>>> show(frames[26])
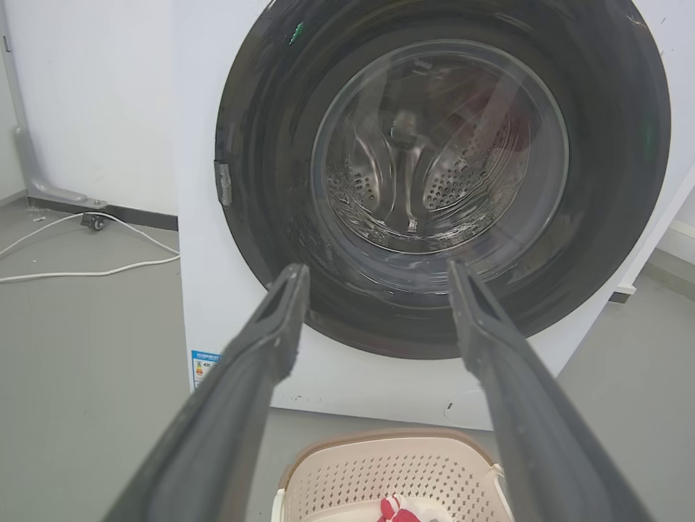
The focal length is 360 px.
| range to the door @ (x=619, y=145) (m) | 0.342 |
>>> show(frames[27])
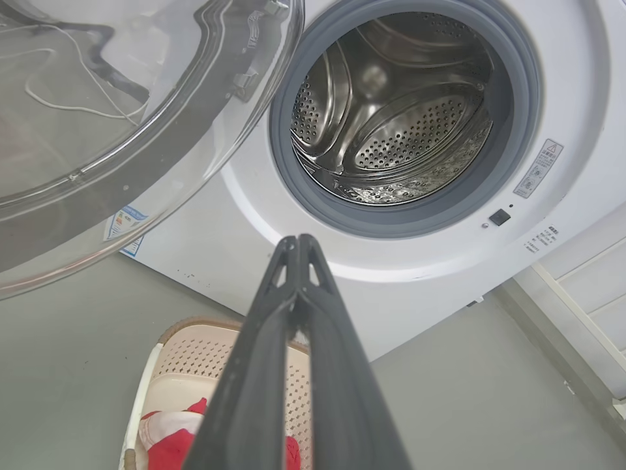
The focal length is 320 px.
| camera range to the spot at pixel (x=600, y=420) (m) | 1.418 |
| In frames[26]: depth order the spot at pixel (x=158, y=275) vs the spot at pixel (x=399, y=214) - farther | spot at pixel (x=158, y=275) |
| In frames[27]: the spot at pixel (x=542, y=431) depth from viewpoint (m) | 1.089 |
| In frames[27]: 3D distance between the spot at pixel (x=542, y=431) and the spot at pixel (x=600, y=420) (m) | 0.627 |
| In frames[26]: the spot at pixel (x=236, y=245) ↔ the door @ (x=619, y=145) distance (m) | 0.461 |
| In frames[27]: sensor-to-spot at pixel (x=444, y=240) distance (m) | 0.517 |
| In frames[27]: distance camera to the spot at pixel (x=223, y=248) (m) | 0.549 |
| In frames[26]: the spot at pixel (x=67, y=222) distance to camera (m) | 1.108 |
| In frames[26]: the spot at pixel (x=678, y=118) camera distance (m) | 0.349 |
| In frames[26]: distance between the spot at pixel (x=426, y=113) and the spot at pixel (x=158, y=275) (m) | 0.832 |
